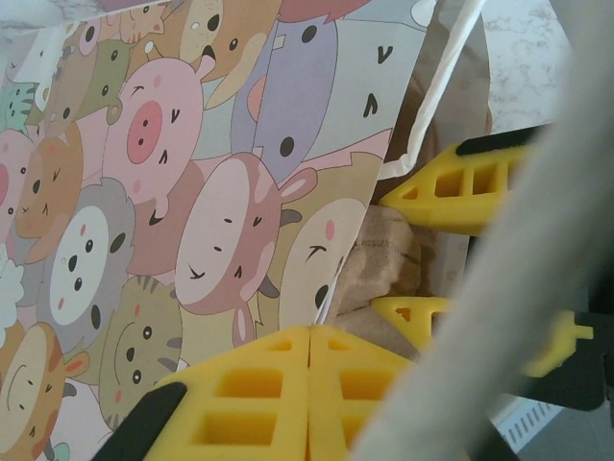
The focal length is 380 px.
Figure out the depth difference between the carrier at [384, 260] and the closer spot at pixel [204, 422]
Measure in mm.
=> 74 millimeters.
Say whether the spot at pixel [198, 191] sits closer to the lens than the spot at pixel [502, 175] does. True or false?
=> False.
Find the distance between the cartoon-animal paper bag at [191, 191] and the camera. Measure in mm.
=> 175 millimeters.
Length of the straight line joining the spot at pixel [502, 175] and the carrier at [384, 260]? Measure in mm.
=> 49 millimeters.
Kindly provide the distance between the spot at pixel [162, 330] and the cartoon-animal paper bag at [191, 191]. Measure in mm.
=> 65 millimeters.
Distance from camera: which is greater, the spot at pixel [512, 33] or the spot at pixel [385, 18]?
=> The spot at pixel [512, 33].
How distant is the spot at pixel [198, 191] from the spot at pixel [385, 18]? Measure in mm.
=> 105 millimeters.
